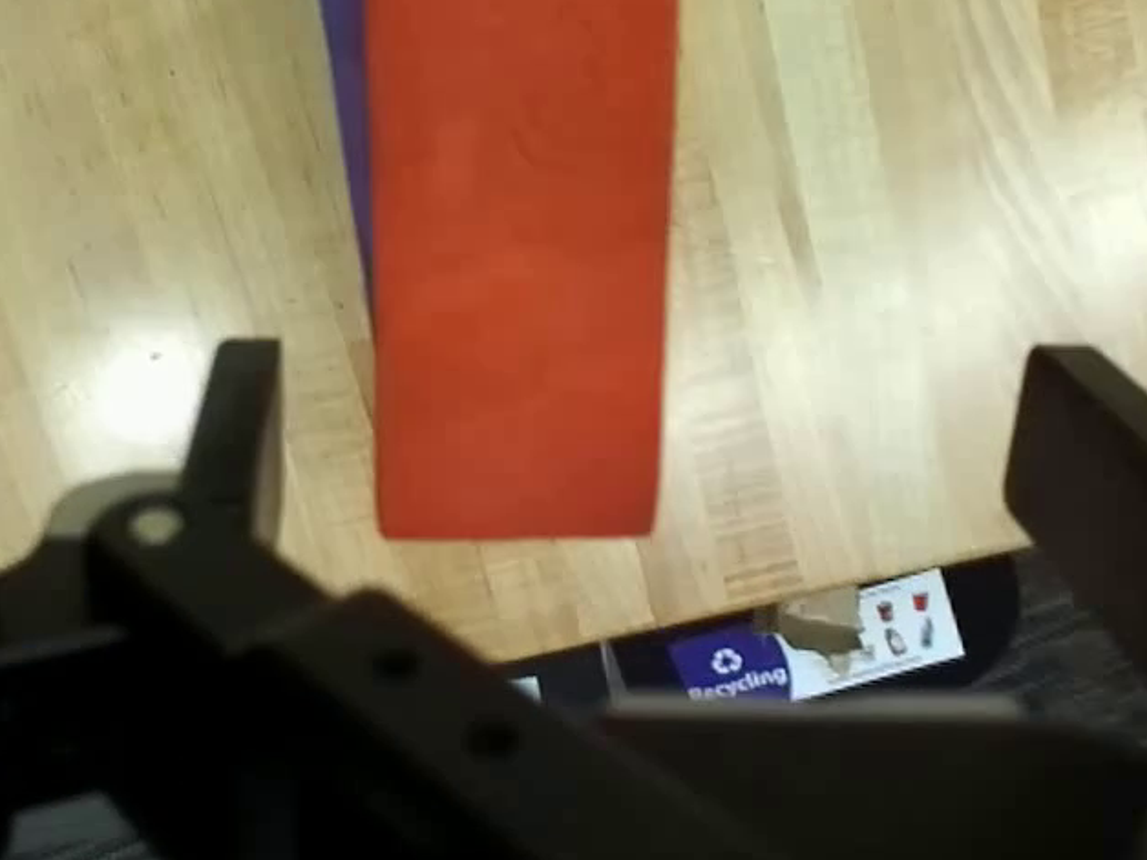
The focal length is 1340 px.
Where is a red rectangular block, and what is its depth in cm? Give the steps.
Location: (519, 17)
Endpoints: (375, 232), (667, 227)
Size in the image = sqrt((667 - 375)^2 + (232 - 227)^2) = 292 px
Real size ≈ 3.4 cm
Distance from the camera = focal length * real size / size in the image = 1340 * 3.4 / 292 = 15.6 cm
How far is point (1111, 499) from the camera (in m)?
0.139
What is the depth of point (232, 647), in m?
0.093
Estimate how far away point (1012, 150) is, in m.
0.424
